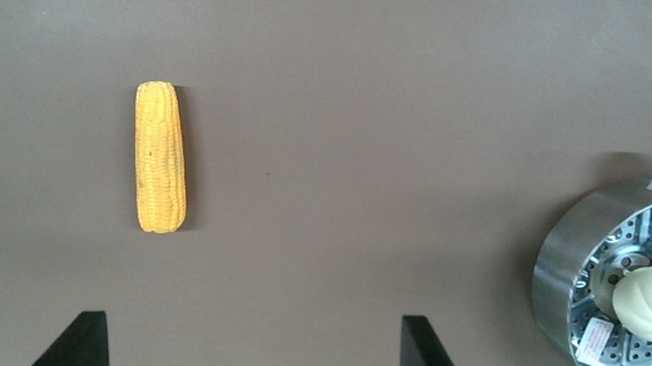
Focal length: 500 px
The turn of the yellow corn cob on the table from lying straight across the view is 89 degrees.
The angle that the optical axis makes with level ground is 78 degrees.
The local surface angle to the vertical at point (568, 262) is 2 degrees.
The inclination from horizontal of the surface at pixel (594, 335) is 6 degrees.
